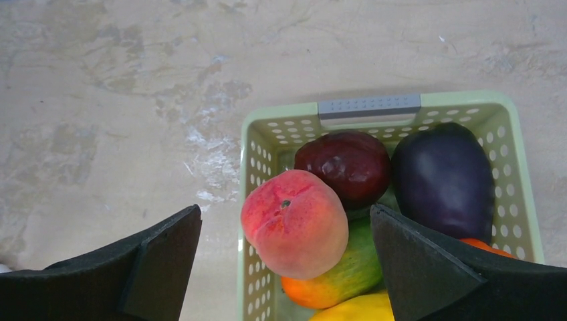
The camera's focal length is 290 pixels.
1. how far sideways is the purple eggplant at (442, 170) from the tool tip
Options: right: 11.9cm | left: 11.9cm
right: 11.9cm
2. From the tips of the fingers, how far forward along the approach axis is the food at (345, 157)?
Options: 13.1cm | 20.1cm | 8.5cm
8.5cm
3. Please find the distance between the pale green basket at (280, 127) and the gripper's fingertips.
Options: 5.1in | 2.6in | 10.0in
5.1in
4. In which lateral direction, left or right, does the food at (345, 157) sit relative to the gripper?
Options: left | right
right
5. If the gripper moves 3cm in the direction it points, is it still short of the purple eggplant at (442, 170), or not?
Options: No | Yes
Yes
